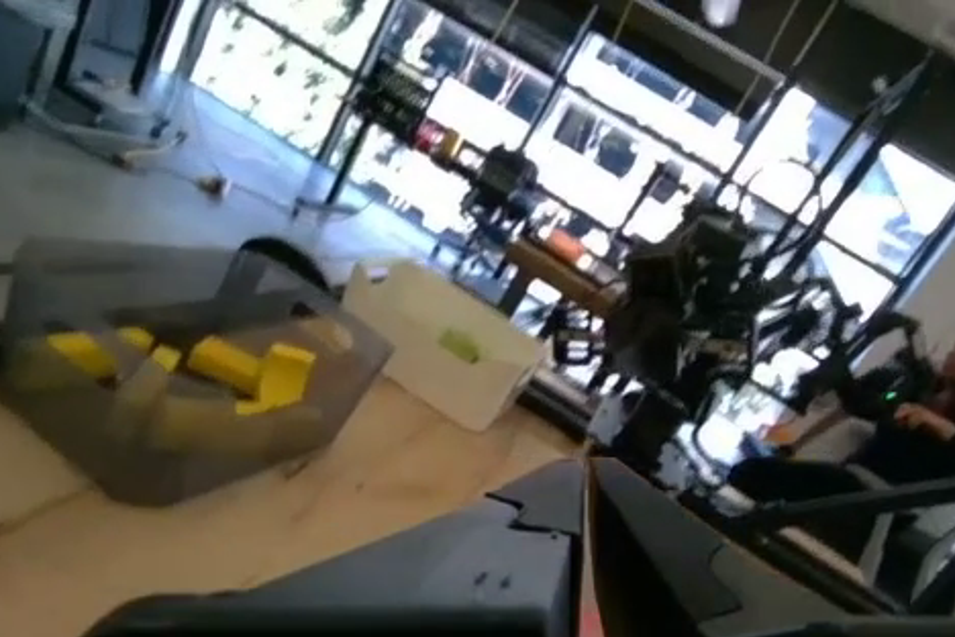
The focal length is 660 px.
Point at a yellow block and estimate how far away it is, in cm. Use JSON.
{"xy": [221, 360], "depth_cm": 45.6}
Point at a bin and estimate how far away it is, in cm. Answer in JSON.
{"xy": [421, 299], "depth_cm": 74.0}
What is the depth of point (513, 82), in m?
4.374
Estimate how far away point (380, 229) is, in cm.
473.1
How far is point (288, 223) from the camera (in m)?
3.919
